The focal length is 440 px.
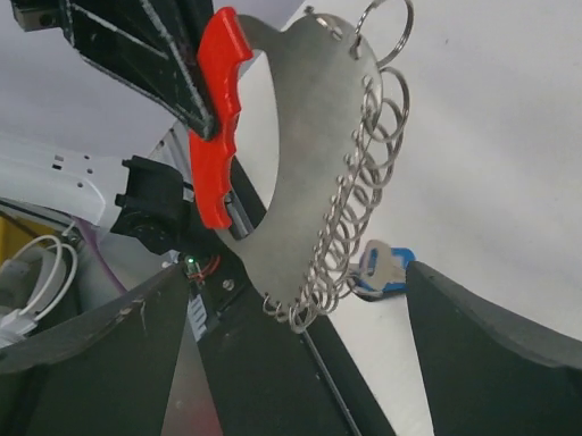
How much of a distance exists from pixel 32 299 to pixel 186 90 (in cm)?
70.5

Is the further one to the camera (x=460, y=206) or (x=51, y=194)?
(x=51, y=194)

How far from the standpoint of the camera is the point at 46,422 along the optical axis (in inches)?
2.62

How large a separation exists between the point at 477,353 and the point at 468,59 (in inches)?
15.91

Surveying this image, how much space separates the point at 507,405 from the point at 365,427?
313mm

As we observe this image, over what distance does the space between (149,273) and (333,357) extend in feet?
1.190

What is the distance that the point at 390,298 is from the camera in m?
0.385

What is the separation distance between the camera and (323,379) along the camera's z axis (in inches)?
15.67

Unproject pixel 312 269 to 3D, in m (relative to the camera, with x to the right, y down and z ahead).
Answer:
(0.009, 0.022, 0.190)

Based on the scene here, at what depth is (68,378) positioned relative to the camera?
7.3 centimetres

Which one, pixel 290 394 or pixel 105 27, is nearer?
pixel 105 27

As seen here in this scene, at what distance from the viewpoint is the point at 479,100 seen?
0.400 metres

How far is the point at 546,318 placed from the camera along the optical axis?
11.75 inches

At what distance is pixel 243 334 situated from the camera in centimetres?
47.6

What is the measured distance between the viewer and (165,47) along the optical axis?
0.180 metres

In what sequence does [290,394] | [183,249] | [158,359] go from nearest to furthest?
[158,359]
[290,394]
[183,249]

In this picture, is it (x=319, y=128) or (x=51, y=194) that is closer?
(x=319, y=128)

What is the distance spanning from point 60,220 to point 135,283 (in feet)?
0.765

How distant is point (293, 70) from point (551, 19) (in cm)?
34.8

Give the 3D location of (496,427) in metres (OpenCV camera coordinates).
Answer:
(0.038, 0.039, 0.081)

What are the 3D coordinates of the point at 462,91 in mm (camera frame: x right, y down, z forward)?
(163, -120, 417)

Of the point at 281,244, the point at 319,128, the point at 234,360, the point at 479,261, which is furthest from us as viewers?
the point at 234,360

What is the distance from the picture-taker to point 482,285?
1.102 feet
